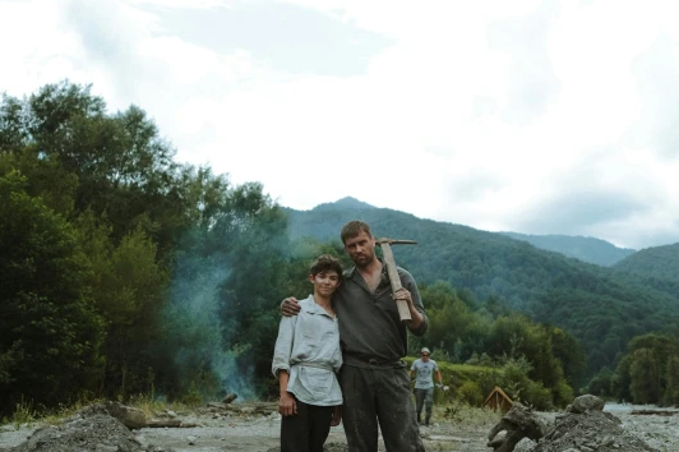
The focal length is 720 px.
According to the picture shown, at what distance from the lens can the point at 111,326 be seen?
2789 cm

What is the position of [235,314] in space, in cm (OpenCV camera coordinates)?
(-518, 444, 3568)

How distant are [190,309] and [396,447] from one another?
88.4 ft

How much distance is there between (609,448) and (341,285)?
9.90ft

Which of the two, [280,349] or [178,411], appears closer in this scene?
[280,349]

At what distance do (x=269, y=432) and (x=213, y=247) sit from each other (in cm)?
2210

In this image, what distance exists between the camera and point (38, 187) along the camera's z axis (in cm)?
2795

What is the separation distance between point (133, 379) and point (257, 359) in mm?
7451

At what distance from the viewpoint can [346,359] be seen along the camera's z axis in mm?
5460

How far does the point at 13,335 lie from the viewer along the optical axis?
20052mm

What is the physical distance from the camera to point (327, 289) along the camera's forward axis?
5.44 metres

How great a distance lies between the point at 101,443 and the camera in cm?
654

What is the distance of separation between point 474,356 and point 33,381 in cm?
3064

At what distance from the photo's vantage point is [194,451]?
10.7m

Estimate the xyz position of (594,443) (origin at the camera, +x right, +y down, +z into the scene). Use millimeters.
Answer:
(2407, 2058, 6692)

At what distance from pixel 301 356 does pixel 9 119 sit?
32.9 metres

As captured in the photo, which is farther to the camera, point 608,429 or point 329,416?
point 608,429

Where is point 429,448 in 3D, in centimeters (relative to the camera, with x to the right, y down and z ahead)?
(149, 369, 1175)

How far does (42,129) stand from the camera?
34.1 meters

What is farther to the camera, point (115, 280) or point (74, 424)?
point (115, 280)

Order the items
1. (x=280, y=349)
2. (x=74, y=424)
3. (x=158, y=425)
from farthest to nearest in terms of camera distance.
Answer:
(x=158, y=425)
(x=74, y=424)
(x=280, y=349)

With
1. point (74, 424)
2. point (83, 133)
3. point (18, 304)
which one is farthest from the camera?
point (83, 133)

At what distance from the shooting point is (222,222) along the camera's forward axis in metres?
38.3
